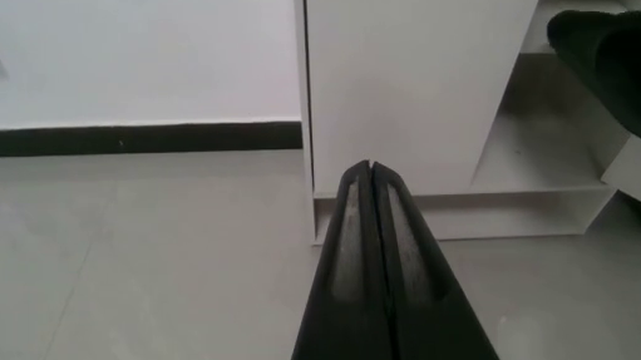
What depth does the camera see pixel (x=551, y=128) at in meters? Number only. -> 0.625
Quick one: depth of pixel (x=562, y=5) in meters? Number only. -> 0.529
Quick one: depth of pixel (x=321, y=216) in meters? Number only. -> 0.635
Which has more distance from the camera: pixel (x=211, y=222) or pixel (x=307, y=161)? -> pixel (x=211, y=222)
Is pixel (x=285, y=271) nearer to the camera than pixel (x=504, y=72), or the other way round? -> pixel (x=504, y=72)
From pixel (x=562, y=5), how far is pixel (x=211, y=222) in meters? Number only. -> 0.599
